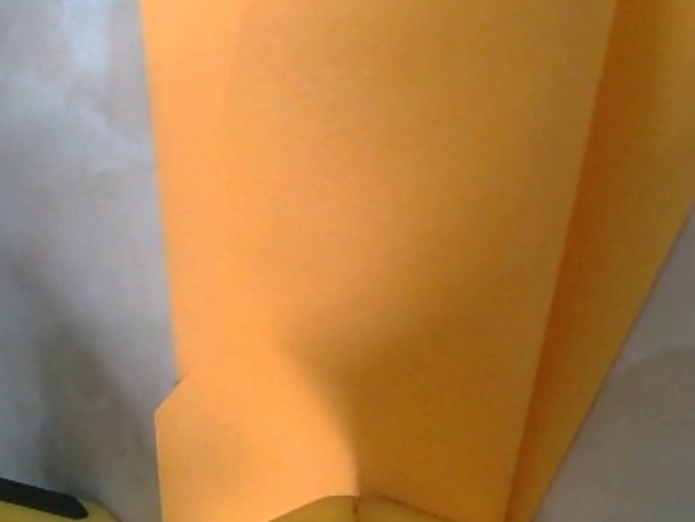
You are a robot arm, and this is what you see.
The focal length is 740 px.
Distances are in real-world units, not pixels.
- How much distance lies between the spot at pixel column 616, row 245 and the spot at pixel column 437, row 89, point to point? Round it. Spell it out.
- Two centimetres.
- I'd like the distance from the camera to the spot at pixel column 343, row 168. Round it. Spell it out.
- Eight centimetres.
- Report the depth value at the spot at pixel column 281, row 129. Round it. Spell it out.
- Eight centimetres.
- Distance from the spot at pixel column 639, row 85 to the spot at pixel column 281, row 129? Round it. Spell it out.
- Four centimetres.
